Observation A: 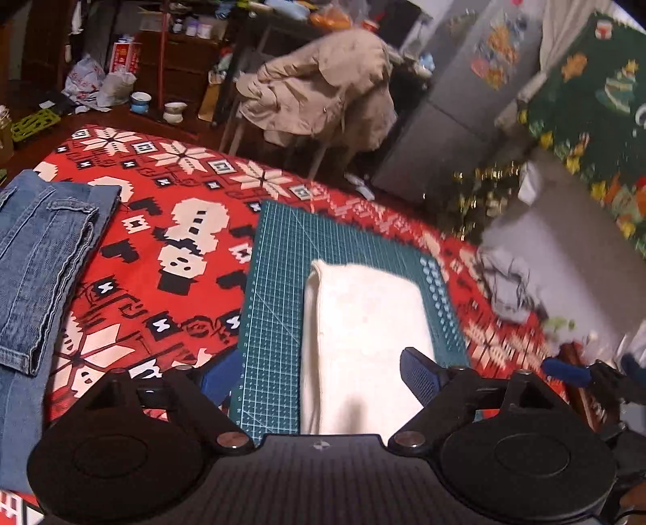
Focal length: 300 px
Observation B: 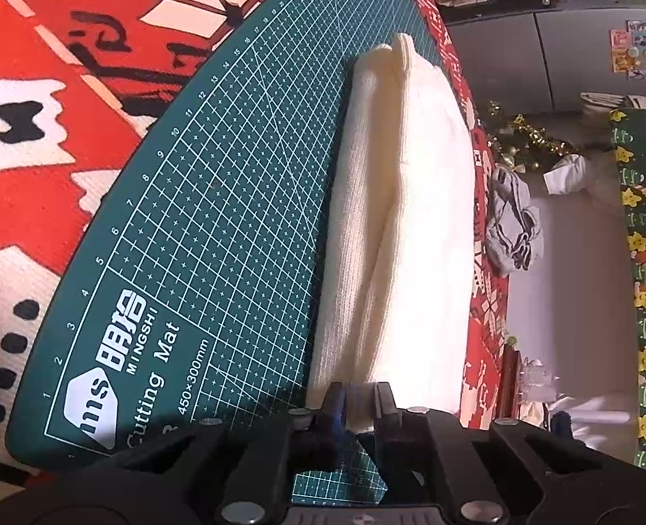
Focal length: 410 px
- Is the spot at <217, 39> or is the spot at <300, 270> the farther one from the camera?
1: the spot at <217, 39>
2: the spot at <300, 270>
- 2
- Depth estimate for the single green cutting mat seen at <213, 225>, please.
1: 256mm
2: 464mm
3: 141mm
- 3
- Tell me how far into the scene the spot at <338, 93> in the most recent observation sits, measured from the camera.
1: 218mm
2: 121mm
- 1
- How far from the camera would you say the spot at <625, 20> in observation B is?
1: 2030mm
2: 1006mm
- 2
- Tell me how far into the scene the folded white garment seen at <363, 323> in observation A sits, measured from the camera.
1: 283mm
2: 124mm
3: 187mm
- 1
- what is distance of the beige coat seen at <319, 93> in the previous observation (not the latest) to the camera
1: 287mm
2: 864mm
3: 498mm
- 2
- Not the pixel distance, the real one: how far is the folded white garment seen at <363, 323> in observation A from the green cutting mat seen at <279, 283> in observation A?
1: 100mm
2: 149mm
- 1
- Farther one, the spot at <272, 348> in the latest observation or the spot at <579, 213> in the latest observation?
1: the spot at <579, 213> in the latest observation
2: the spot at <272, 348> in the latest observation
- 1
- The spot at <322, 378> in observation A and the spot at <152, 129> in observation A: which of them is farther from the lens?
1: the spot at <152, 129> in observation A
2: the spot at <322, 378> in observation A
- 1
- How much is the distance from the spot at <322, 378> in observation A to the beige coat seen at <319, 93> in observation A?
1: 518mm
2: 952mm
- 2
